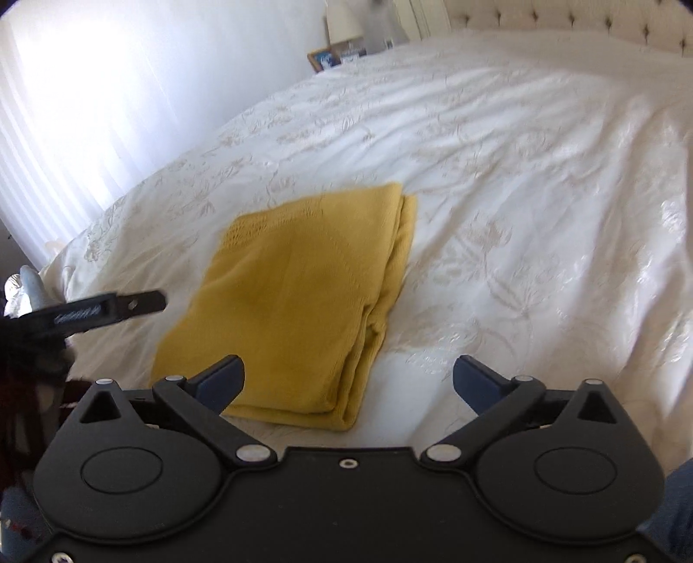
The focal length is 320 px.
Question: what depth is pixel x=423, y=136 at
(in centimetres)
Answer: 41.7 centimetres

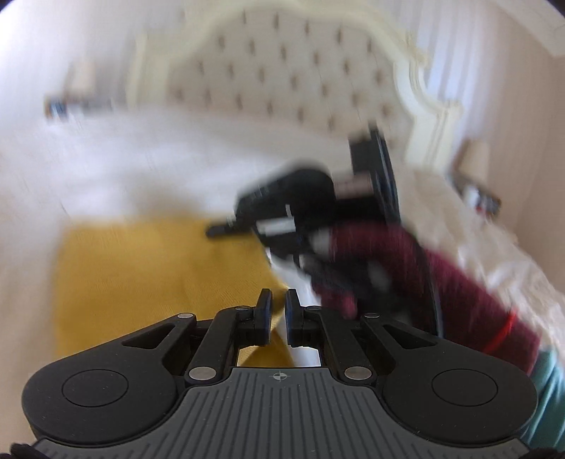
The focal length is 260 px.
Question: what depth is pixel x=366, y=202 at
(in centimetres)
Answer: 17.6 centimetres

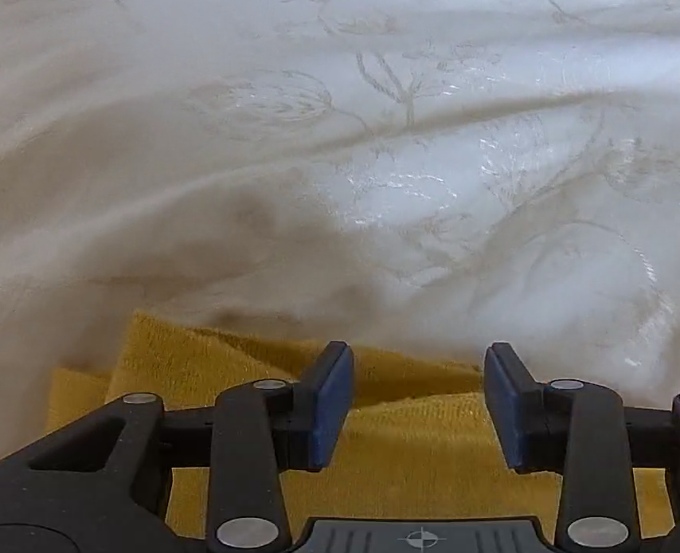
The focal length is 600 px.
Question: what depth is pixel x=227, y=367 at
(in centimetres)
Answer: 17.1 centimetres

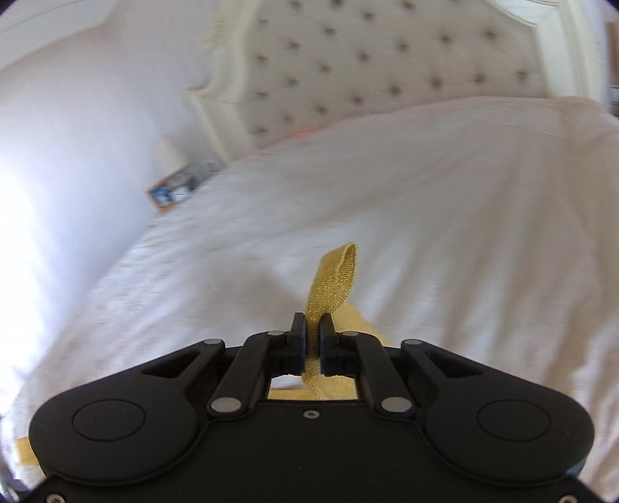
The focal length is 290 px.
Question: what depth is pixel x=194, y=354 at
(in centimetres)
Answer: 8.3 centimetres

